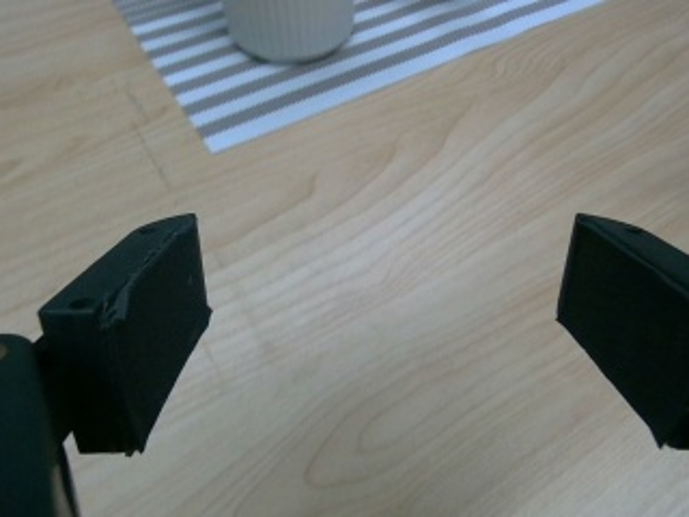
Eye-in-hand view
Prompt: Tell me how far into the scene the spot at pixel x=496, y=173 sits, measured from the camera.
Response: 25.0 cm

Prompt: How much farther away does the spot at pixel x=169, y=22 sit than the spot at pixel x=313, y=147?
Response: 7.5 cm

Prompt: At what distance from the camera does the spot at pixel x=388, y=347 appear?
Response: 19.4 cm

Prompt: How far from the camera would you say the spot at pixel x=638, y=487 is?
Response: 16.3 cm

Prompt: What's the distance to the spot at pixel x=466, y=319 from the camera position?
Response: 20.1 cm

